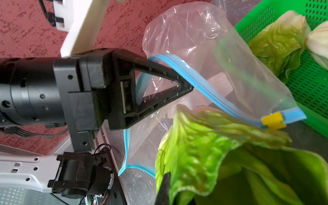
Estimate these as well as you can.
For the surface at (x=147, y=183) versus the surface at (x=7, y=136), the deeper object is the surface at (x=7, y=136).
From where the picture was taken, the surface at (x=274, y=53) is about 26.9 cm away.
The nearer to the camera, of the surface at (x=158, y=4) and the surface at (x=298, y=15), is the surface at (x=298, y=15).
